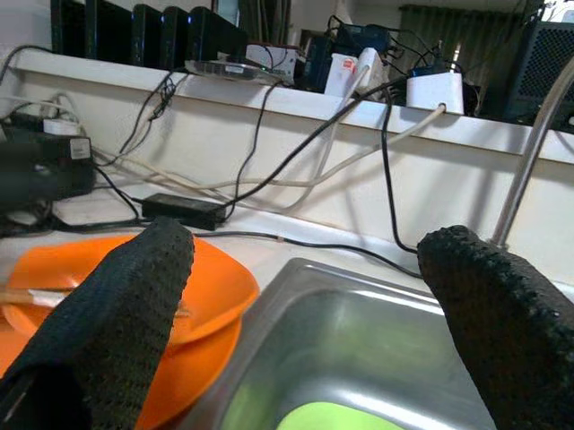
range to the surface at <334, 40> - 56.3 centimetres
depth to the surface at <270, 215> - 60.5 centimetres
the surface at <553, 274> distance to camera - 49.4 centimetres
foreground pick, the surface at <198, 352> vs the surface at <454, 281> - the surface at <454, 281>
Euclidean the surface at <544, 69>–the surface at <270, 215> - 46.2 centimetres
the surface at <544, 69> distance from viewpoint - 51.4 centimetres
